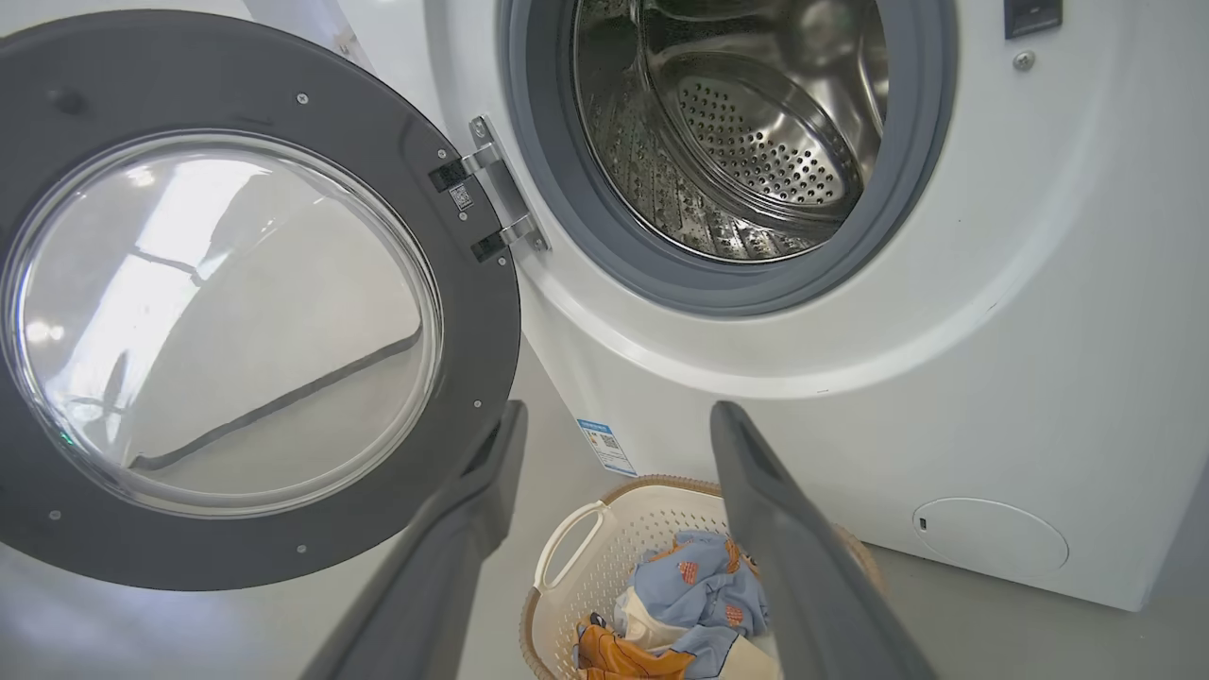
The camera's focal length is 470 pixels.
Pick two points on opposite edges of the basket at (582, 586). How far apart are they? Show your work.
Physical size ≈ 21.7 cm
Endpoints: (521, 646), (694, 480)
Apparent size = √((694 − 521)² + (646 − 480)²) = 240 px
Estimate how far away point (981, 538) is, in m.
0.367
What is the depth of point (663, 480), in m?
0.494
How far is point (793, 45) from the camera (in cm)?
52.8
